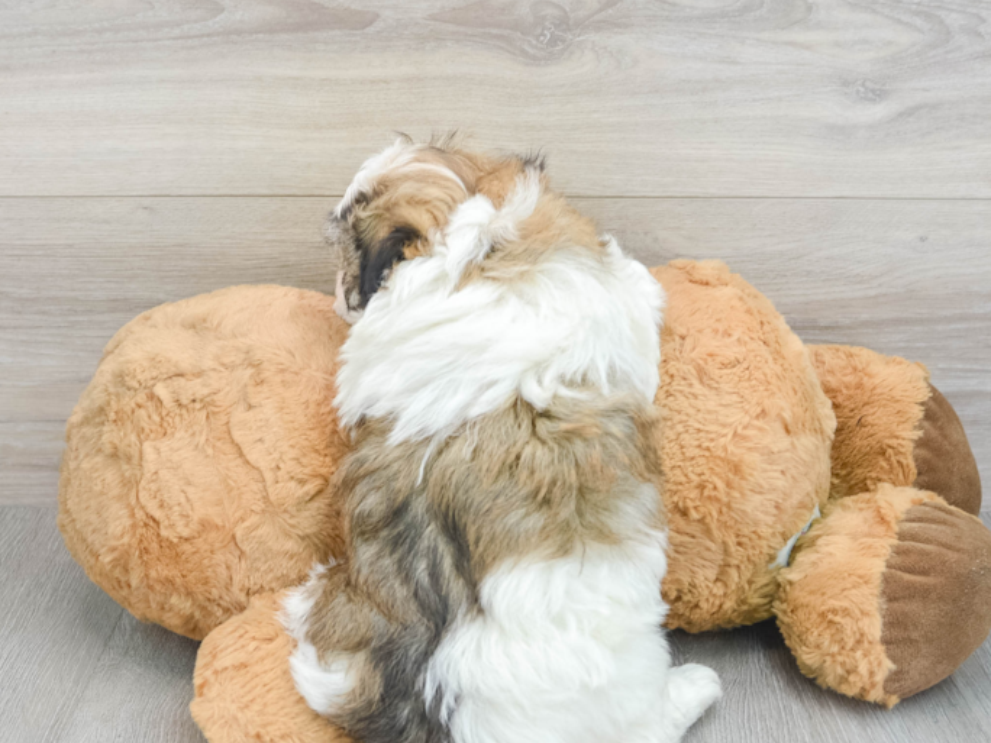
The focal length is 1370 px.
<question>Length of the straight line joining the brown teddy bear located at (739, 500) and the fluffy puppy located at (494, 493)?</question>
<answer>around 14.3 centimeters</answer>
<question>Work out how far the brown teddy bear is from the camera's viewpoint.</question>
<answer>around 66.6 centimeters</answer>
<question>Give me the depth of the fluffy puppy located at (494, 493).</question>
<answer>around 58.7 centimeters</answer>
